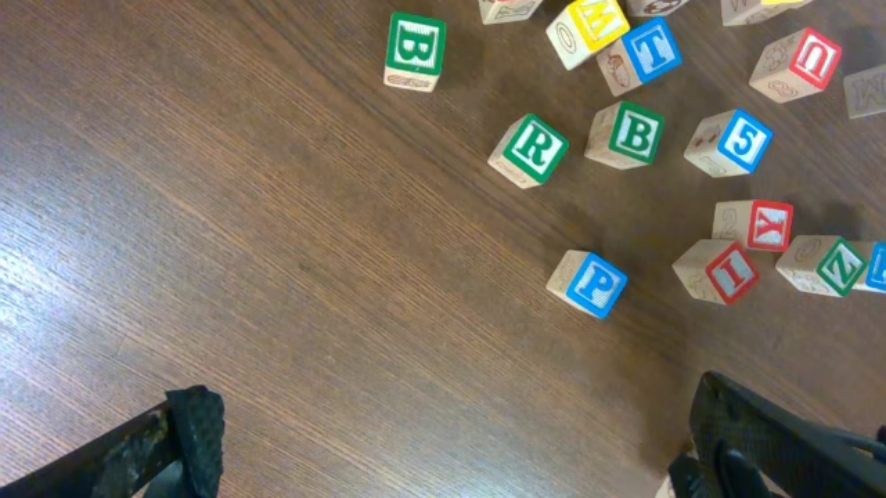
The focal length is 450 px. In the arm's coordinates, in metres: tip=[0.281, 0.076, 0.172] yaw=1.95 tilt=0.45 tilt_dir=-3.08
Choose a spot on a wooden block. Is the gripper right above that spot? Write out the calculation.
Wooden block: at (727, 147)
Going straight down, the gripper lands at: (395, 295)
Gap right in the image ≈ 0.199 m
Gap up in the image ≈ 0.095 m
Image right, in the arm's axes = (cos(yaw), sin(yaw)) = (cos(1.95), sin(1.95)) = (-0.370, 0.929)
Image up, in the arm's axes = (-sin(yaw), cos(yaw)) = (-0.929, -0.370)
Move = gap right × image right + gap up × image up = 0.199 × (-0.370, 0.929) + 0.095 × (-0.929, -0.370) = (-0.162, 0.150) m
Goal = tip + move = (0.281, 0.076) + (-0.162, 0.150) = (0.119, 0.226) m
Distance to move = √((-0.162)² + 0.150²) = 0.221 m
Lined up (within 0.02 m)? 0.221 ≥ 0.02, so no
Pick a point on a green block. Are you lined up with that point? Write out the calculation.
Green block: at (536, 147)
Going straight down, the gripper lands at: (395, 295)
Gap right in the image ≈ 0.076 m
Gap up in the image ≈ 0.088 m
Image right, in the arm's axes = (cos(yaw), sin(yaw)) = (cos(1.95), sin(1.95)) = (-0.370, 0.929)
Image up, in the arm's axes = (-sin(yaw), cos(yaw)) = (-0.929, -0.370)
Move = gap right × image right + gap up × image up = 0.076 × (-0.370, 0.929) + 0.088 × (-0.929, -0.370) = (-0.110, 0.038) m
Goal = tip + move = (0.281, 0.076) + (-0.110, 0.038) = (0.171, 0.114) m
Distance to move = √((-0.110)² + 0.038²) = 0.116 m
Lined up (within 0.02 m)? 0.116 ≥ 0.02, so no
